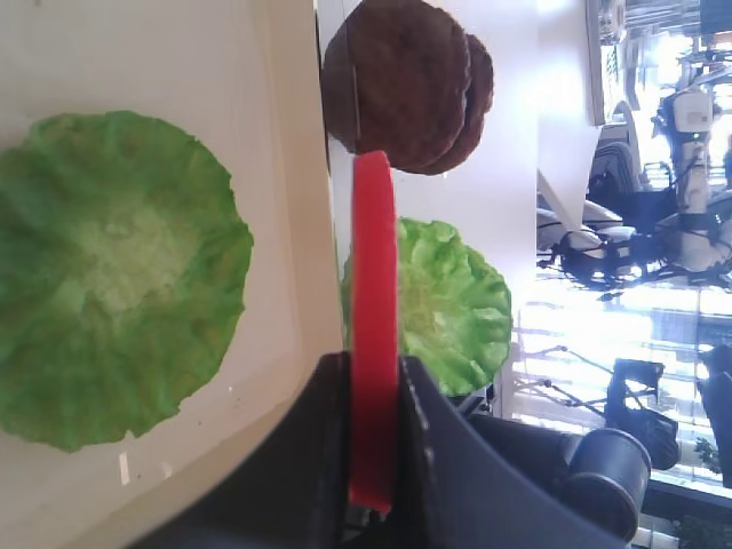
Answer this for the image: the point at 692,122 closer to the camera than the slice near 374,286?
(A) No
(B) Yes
(A)
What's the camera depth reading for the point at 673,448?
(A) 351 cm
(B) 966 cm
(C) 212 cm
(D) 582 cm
(A)
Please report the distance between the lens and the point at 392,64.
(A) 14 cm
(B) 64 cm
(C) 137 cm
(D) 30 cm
(D)
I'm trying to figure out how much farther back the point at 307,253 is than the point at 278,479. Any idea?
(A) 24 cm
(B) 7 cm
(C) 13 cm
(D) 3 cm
(A)
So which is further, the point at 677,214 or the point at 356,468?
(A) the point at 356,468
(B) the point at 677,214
(B)
